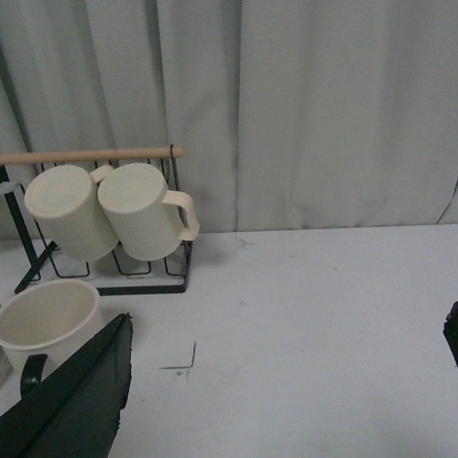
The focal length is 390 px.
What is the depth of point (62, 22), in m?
0.442
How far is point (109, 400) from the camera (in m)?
0.084
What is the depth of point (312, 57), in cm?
46.6
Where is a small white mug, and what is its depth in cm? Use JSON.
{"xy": [52, 317], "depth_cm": 41.2}
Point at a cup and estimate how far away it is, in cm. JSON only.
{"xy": [139, 205], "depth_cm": 40.8}
